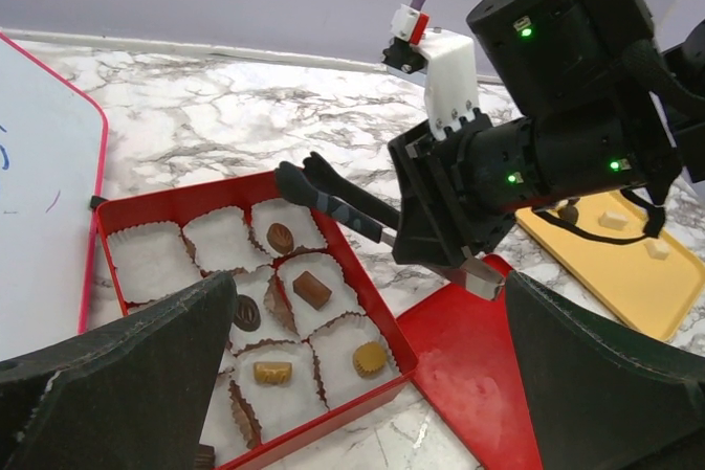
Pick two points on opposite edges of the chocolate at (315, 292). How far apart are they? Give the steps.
True span ≈ 3.7 cm
Endpoints: (297, 278), (326, 302)
Apparent span = √((326 - 297)² + (302 - 278)²) = 38 px
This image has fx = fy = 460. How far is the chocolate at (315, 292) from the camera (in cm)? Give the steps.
Depth = focal length · true span / apparent span = 460 · 3.7 / 38 = 44.8 cm
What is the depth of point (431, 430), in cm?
40.9
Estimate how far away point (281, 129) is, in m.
0.607
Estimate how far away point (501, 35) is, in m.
0.212
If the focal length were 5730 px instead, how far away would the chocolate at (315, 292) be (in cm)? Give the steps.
Depth = focal length · true span / apparent span = 5730 · 3.7 / 38 = 557.9 cm
